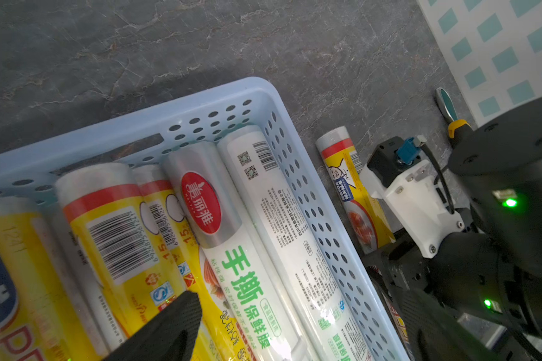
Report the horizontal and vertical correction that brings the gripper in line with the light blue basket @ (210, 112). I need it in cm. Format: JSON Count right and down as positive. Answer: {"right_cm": -6.5, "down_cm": -6.1}
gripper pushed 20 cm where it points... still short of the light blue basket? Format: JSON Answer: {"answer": false}
